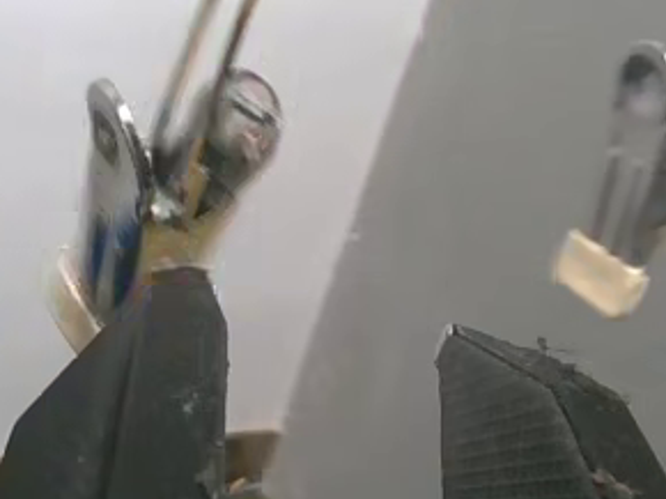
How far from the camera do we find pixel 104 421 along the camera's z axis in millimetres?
70

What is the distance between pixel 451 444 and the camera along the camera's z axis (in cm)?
9.4

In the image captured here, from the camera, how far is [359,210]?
1052 mm

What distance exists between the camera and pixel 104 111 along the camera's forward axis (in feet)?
0.523

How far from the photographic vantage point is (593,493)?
0.071 meters

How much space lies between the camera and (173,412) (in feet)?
0.238
